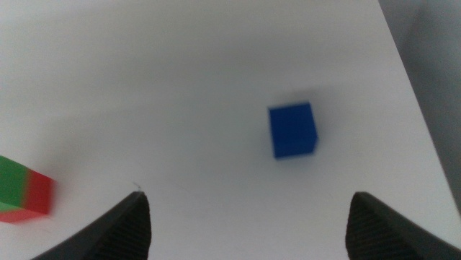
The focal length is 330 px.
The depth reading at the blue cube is 35.6cm.
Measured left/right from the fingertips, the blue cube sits 6.1cm to the right.
